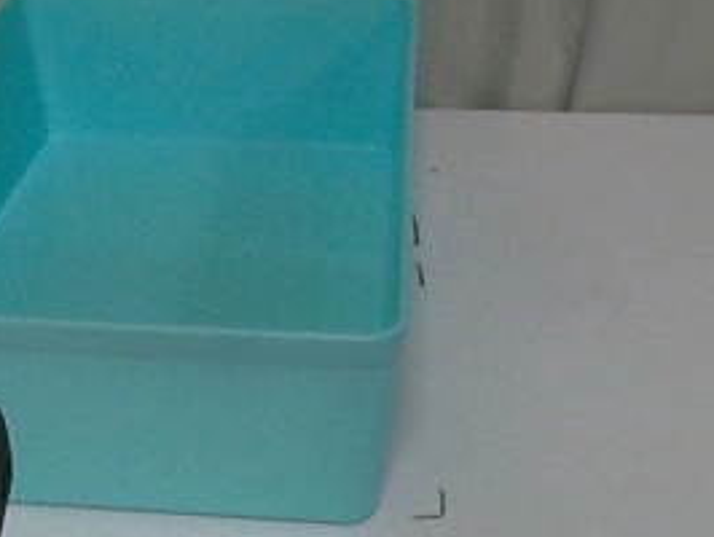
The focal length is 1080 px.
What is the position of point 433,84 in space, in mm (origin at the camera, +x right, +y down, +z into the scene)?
(45, -109, 628)

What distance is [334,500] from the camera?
0.405 m

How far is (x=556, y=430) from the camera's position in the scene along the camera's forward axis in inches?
18.34

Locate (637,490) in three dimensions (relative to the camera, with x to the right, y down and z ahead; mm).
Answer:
(113, 88, 441)

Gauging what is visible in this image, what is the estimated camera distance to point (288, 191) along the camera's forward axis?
615 millimetres

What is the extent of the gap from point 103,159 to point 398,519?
0.314m

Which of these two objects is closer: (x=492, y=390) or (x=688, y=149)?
(x=492, y=390)

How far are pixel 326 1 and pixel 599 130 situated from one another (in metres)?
0.211

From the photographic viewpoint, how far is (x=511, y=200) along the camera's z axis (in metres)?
0.645

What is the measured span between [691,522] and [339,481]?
142mm

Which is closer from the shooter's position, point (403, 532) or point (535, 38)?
point (403, 532)

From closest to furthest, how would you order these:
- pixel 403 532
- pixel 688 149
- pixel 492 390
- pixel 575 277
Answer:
pixel 403 532
pixel 492 390
pixel 575 277
pixel 688 149

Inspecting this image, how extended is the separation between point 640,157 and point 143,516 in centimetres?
40.6

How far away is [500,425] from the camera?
1.534 feet

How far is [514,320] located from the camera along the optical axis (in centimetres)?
53.4

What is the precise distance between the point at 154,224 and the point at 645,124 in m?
0.326

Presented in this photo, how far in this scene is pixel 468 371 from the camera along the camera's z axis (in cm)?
49.6

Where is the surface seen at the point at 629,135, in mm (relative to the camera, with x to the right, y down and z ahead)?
(175, -86, 689)

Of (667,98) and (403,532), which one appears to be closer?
(403,532)

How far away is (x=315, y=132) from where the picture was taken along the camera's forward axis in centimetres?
63.3

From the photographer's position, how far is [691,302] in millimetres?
558

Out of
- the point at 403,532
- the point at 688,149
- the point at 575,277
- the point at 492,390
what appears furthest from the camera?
the point at 688,149

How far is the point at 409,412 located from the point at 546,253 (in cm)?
16.6
